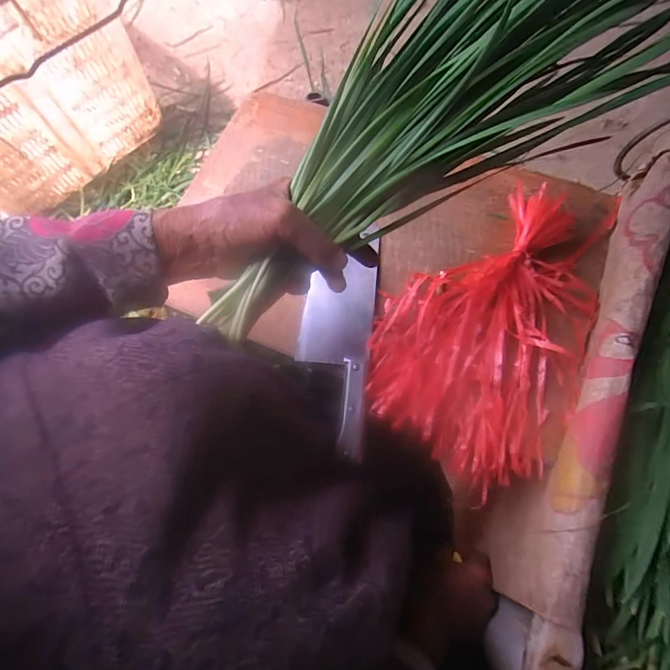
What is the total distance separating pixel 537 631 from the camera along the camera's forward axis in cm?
28.8

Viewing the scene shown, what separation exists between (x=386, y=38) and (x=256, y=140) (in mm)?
309

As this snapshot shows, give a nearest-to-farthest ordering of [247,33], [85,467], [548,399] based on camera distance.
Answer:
1. [85,467]
2. [548,399]
3. [247,33]

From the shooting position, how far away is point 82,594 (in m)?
0.168

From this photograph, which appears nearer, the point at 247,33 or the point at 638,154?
the point at 638,154

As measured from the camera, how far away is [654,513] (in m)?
0.322

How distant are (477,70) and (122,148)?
893mm

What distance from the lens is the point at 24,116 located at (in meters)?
0.717

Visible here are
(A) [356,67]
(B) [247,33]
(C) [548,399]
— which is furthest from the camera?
(B) [247,33]

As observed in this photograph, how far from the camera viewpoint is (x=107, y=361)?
0.718 ft

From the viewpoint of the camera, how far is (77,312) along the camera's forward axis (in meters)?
0.290

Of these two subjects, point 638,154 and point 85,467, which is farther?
point 638,154

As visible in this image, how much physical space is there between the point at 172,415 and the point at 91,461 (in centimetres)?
4.1

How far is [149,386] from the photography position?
213mm

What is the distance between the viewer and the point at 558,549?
0.300m

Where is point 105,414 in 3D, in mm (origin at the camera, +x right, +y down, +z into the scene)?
(-118, 41, 205)

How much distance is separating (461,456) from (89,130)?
939 mm

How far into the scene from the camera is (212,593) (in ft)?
0.594

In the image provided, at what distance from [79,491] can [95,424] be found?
0.032 metres

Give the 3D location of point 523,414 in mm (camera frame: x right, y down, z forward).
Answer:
(192, 81, 405)

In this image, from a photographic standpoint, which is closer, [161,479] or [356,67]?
[161,479]

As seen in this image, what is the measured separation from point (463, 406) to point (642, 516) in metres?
0.164

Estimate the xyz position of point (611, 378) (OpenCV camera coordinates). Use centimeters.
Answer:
(23.4, 3.6, 33.5)
